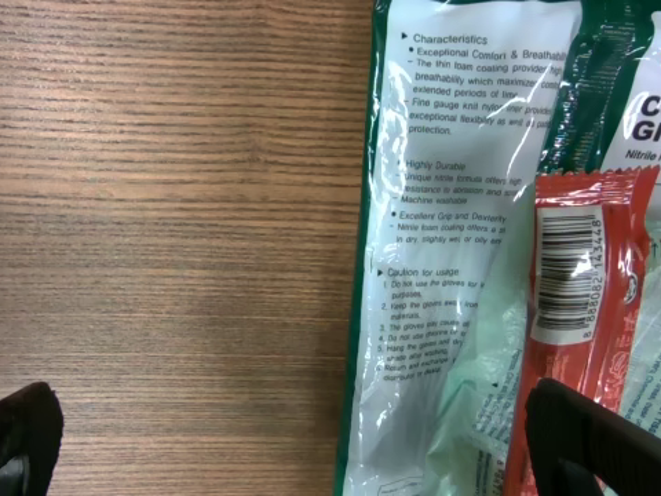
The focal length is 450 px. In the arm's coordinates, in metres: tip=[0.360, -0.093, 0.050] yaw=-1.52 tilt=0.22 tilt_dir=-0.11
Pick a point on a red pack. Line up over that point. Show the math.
Red pack: at (591, 236)
Going straight down, the gripper lands at: (286, 306)
Gap right in the image ≈ 0.066 m
Gap up in the image ≈ 0.036 m
Image right, in the arm's axes = (cos(yaw), sin(yaw)) = (cos(-1.52), sin(-1.52)) = (0.051, -0.999)
Image up, in the arm's axes = (-sin(yaw), cos(yaw)) = (0.999, 0.051)
Move = gap right × image right + gap up × image up = 0.066 × (0.051, -0.999) + 0.036 × (0.999, 0.051) = (0.039, -0.064) m
New position = tip + move = (0.360, -0.093) + (0.039, -0.064) = (0.399, -0.157) m
Distance to move = √(0.039² + (-0.064)²) = 0.075 m
Already lined up (within 0.02 m)? 0.075 ≥ 0.02, so no
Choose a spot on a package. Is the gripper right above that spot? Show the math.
Package: at (466, 70)
Going straight down, the gripper lands at: (286, 306)
Gap right in the image ≈ 0.049 m
Gap up in the image ≈ 0.075 m
Image right, in the arm's axes = (cos(yaw), sin(yaw)) = (cos(-1.52), sin(-1.52)) = (0.051, -0.999)
Image up, in the arm's axes = (-sin(yaw), cos(yaw)) = (0.999, 0.051)
Move = gap right × image right + gap up × image up = 0.049 × (0.051, -0.999) + 0.075 × (0.999, 0.051) = (0.077, -0.045) m
New position = tip + move = (0.360, -0.093) + (0.077, -0.045) = (0.437, -0.138) m
Distance to move = √(0.077² + (-0.045)²) = 0.089 m
Lined up (within 0.02 m)? 0.089 ≥ 0.02, so no
